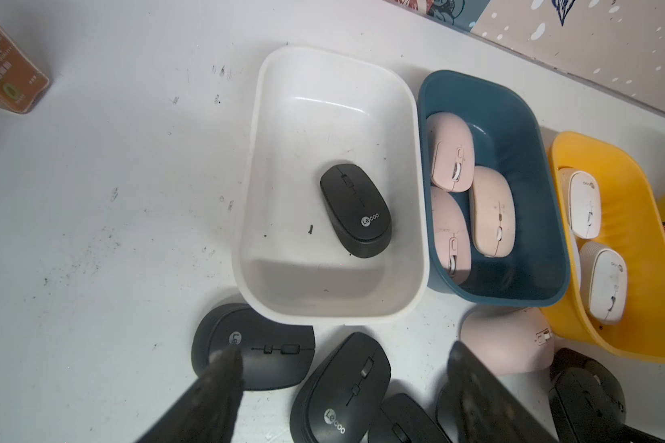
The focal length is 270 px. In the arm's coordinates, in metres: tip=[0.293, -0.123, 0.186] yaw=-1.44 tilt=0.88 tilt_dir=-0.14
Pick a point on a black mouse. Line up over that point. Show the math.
Black mouse: at (277, 346)
Going straight down, the gripper lands at: (290, 330)
Error right in the image ≈ -0.010 m
Error up in the image ≈ -0.011 m
Image right, in the arm's axes = (cos(yaw), sin(yaw)) = (cos(-1.44), sin(-1.44)) = (0.130, -0.991)
Image up, in the arm's axes = (-sin(yaw), cos(yaw)) = (0.991, 0.130)
Move = error right × image right + error up × image up = -0.010 × (0.130, -0.991) + (-0.011) × (0.991, 0.130) = (-0.012, 0.008) m
Target = tip + move = (0.293, -0.123) + (-0.012, 0.008) = (0.281, -0.115) m
Distance to move = √((-0.012)² + 0.008²) = 0.014 m
Already lined up (within 0.02 m)? 0.014 < 0.02, so yes
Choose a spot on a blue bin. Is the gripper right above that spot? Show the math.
Blue bin: at (524, 279)
Going straight down, the gripper lands at: (290, 330)
Error right in the image ≈ 0.260 m
Error up in the image ≈ 0.043 m
Image right, in the arm's axes = (cos(yaw), sin(yaw)) = (cos(-1.44), sin(-1.44)) = (0.130, -0.991)
Image up, in the arm's axes = (-sin(yaw), cos(yaw)) = (0.991, 0.130)
Move = error right × image right + error up × image up = 0.260 × (0.130, -0.991) + 0.043 × (0.991, 0.130) = (0.076, -0.252) m
Target = tip + move = (0.293, -0.123) + (0.076, -0.252) = (0.369, -0.375) m
Distance to move = √(0.076² + (-0.252)²) = 0.263 m
Lined up (within 0.02 m)? 0.263 ≥ 0.02, so no
